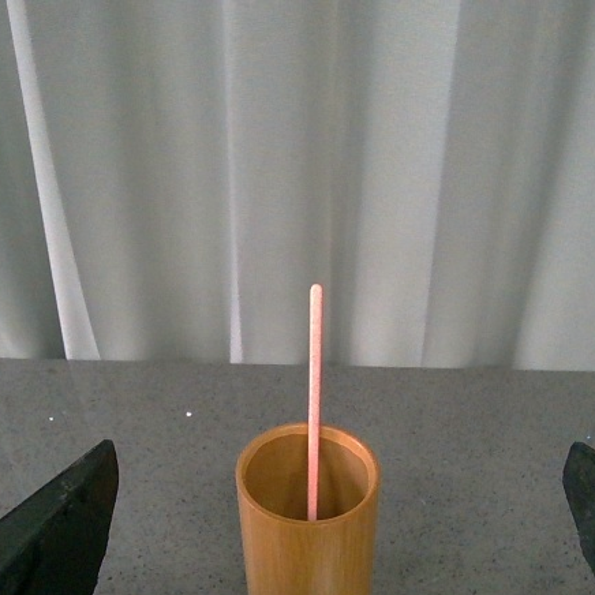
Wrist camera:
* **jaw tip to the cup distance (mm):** 222
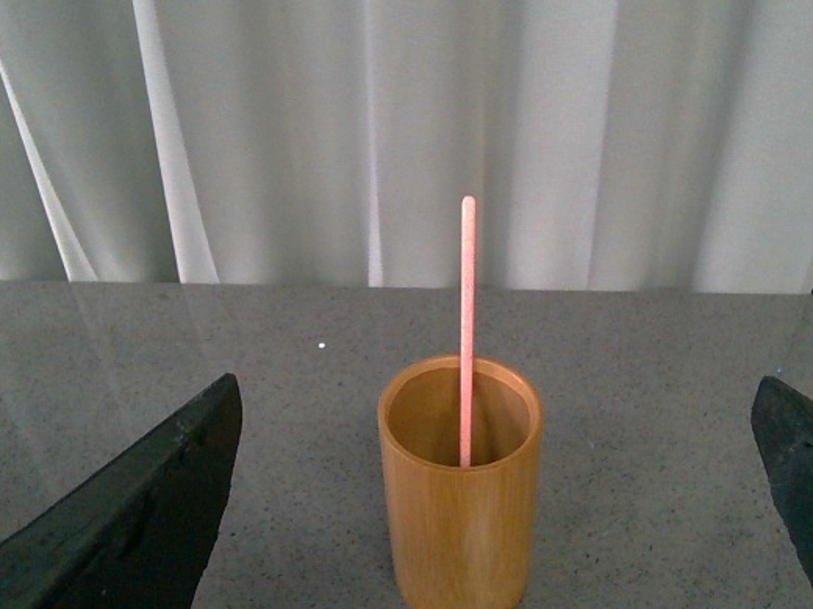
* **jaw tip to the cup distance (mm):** 223
